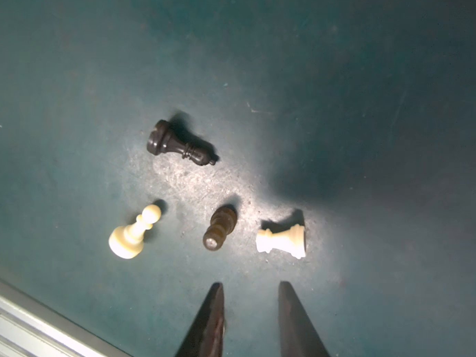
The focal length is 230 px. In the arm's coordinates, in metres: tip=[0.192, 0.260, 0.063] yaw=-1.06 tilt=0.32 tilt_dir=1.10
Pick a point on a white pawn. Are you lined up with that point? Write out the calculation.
White pawn: at (126, 239)
Where the gripper would land: (259, 241)
Gap right in the image ≈ -0.085 m
Gap up in the image ≈ -0.004 m
Image right, in the arm's axes = (cos(yaw), sin(yaw)) = (cos(-1.06), sin(-1.06)) = (0.489, -0.872)
Image up, in the arm's axes = (-sin(yaw), cos(yaw)) = (0.872, 0.489)
Move = gap right * image right + gap up * image up = -0.085 * (0.489, -0.872) + (-0.004) * (0.872, 0.489) = (-0.045, 0.072) m
Goal = tip + move = (0.192, 0.260) + (-0.045, 0.072) = (0.147, 0.332) m
Length of the move = sqrt((-0.045)^2 + 0.072^2) = 0.085 m
Lined up (within 0.02 m)? 0.085 >= 0.02, so no
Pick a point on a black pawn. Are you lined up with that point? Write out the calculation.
Black pawn: at (224, 218)
Where the gripper would land: (259, 241)
Gap right in the image ≈ -0.022 m
Gap up in the image ≈ 0.012 m
Image right, in the arm's axes = (cos(yaw), sin(yaw)) = (cos(-1.06), sin(-1.06)) = (0.489, -0.872)
Image up, in the arm's axes = (-sin(yaw), cos(yaw)) = (0.872, 0.489)
Move = gap right * image right + gap up * image up = -0.022 * (0.489, -0.872) + 0.012 * (0.872, 0.489) = (0.000, 0.025) m
Goal = tip + move = (0.192, 0.260) + (0.000, 0.025) = (0.192, 0.285) m
Length of the move = sqrt(0.000^2 + 0.025^2) = 0.025 m
Lined up (within 0.02 m)? 0.025 >= 0.02, so no
